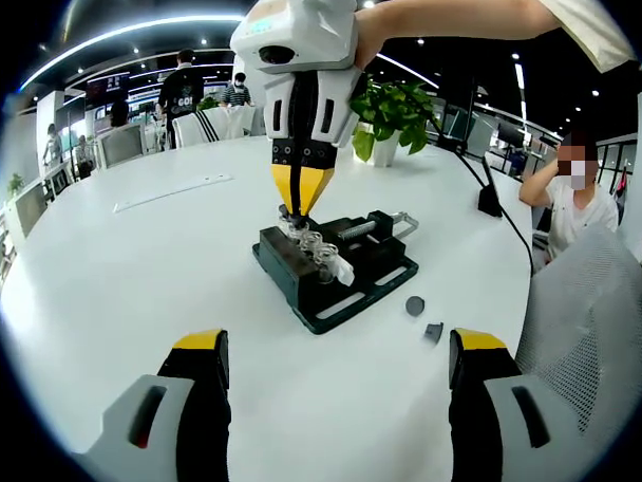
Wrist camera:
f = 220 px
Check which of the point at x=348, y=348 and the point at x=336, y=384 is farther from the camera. point at x=348, y=348
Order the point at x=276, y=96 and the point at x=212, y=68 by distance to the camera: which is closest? point at x=276, y=96
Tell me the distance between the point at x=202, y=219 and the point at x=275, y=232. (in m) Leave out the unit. 0.172
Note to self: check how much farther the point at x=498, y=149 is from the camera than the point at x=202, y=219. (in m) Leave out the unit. 3.199
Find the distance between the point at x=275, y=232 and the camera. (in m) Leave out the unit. 0.218
